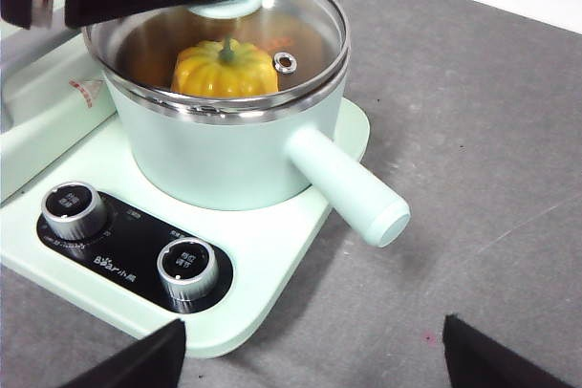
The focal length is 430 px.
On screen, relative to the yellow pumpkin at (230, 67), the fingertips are lower.
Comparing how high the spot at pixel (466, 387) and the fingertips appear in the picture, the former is lower.
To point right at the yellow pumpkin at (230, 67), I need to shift 6.0 cm to the left and 6.7 cm up.
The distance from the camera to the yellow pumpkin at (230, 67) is 31.2 cm.
